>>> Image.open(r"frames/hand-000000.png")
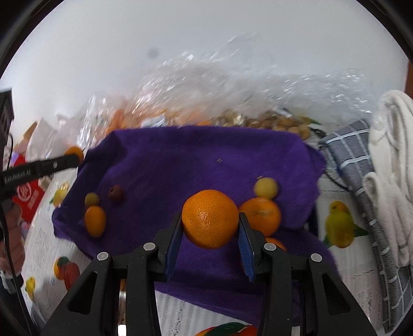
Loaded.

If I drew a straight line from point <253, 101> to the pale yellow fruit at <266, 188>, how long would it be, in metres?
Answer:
Approximately 0.13m.
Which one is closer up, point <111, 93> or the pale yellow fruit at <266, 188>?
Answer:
The pale yellow fruit at <266, 188>.
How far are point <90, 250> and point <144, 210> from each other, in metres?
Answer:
Approximately 0.09m.
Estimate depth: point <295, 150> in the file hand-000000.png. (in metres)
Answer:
Approximately 0.18m.
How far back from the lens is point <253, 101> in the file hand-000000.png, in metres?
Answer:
Approximately 0.20m.
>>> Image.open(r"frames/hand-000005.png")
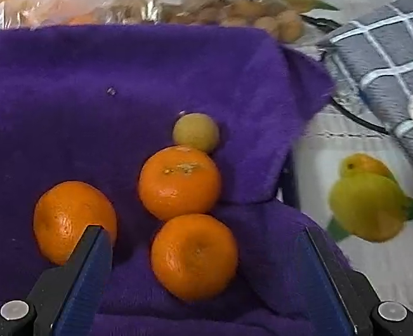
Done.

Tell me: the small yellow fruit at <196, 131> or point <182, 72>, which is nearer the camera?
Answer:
The small yellow fruit at <196, 131>.
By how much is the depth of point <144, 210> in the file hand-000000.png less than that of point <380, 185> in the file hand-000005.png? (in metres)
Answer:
0.05m.
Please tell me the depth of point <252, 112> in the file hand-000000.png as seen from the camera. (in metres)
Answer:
Approximately 0.21m.
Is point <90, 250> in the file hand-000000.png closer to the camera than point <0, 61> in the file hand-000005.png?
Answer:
Yes.
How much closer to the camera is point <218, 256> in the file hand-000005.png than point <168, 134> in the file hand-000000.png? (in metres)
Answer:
0.07m.
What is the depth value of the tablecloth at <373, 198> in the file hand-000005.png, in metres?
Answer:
Approximately 0.22m.
